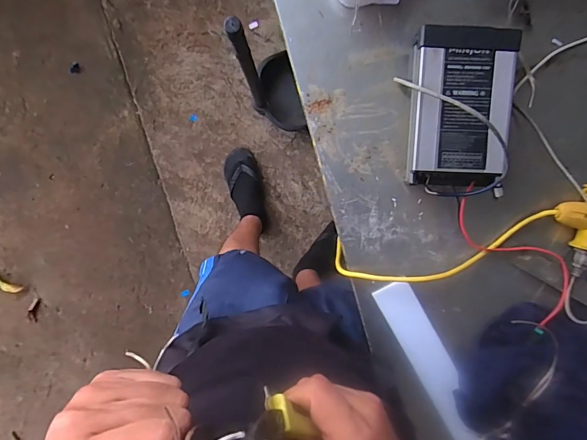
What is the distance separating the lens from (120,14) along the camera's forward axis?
1.296 m

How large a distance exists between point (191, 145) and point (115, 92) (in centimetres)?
29.5

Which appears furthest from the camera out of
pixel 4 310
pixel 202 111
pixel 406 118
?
pixel 4 310

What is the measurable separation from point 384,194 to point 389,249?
0.073 metres

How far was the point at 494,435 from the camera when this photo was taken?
515 mm

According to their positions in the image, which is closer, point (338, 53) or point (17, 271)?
point (338, 53)

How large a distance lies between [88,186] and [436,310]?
1.227 m

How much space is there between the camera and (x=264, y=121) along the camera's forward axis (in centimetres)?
128.8

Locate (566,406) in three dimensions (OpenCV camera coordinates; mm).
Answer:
(362, 248, 502)

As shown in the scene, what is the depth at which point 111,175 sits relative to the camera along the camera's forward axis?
1372 millimetres

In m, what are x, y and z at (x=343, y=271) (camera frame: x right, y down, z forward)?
(0.068, 0.069, 0.535)

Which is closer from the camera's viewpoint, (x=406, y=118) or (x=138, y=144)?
(x=406, y=118)

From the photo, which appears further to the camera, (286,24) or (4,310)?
(4,310)

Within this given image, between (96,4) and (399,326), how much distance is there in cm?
134.4

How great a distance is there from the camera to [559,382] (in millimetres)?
506

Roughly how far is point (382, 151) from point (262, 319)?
0.263 m

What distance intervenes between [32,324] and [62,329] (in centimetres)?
9.9

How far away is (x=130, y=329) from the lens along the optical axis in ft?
4.578

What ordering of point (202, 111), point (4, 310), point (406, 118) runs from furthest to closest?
point (4, 310), point (202, 111), point (406, 118)

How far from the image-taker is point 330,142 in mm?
504

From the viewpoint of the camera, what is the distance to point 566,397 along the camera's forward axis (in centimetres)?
50.0

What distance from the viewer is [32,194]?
1379 mm

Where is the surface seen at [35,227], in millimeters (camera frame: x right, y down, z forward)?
(-846, 23, 1388)
